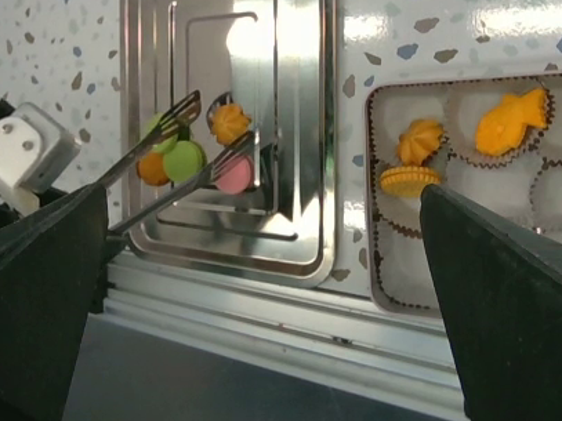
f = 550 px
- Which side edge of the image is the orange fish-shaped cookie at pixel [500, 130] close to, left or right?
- Right
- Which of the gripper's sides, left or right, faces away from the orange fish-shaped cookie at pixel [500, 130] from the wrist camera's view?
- Left
